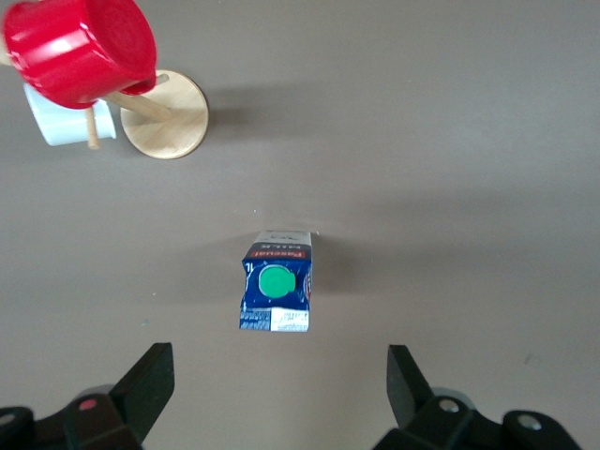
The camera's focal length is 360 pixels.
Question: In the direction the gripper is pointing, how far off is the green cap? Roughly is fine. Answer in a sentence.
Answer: The gripper's remaining advance to be level with the green cap is 8 inches.

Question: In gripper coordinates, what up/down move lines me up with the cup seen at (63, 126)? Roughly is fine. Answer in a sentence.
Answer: In the gripper's own frame, the vertical correction needed to align with the cup seen at (63, 126) is 6 inches up.

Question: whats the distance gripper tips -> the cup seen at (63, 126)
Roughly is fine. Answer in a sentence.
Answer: Right now, the cup seen at (63, 126) is 14 inches from the gripper tips.

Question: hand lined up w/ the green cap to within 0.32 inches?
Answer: no

